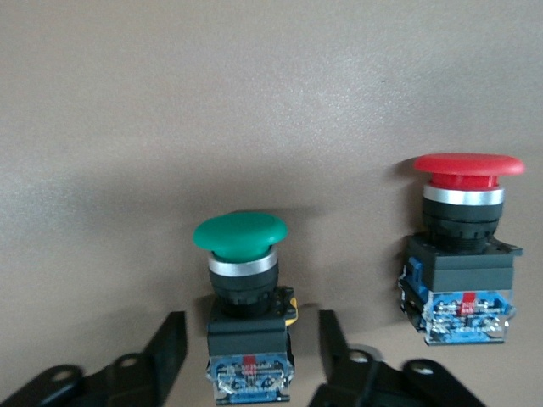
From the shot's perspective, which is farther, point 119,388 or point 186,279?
point 186,279

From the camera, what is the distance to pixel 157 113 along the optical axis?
0.471ft

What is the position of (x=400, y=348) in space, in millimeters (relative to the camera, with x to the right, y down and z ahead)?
(63, 72, 163)

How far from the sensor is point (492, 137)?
0.147m

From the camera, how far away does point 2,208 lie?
150 millimetres

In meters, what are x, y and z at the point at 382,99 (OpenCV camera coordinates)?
(0.048, -0.046, 0.144)

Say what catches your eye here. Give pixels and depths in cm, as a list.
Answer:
- glossy green-capped button (244, 297): 13.3 cm

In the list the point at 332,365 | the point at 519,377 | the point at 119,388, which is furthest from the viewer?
the point at 519,377

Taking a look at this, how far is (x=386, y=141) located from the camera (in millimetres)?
147

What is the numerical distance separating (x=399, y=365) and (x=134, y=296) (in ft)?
0.446

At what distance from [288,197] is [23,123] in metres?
0.122

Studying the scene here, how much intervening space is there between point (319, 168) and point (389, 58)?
0.183 feet

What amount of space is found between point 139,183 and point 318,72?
9.4 cm

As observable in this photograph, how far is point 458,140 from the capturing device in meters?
0.147

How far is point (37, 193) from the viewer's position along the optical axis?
149 mm

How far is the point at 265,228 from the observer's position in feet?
0.431

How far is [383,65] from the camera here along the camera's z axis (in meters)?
0.141

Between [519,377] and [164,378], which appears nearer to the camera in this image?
[164,378]
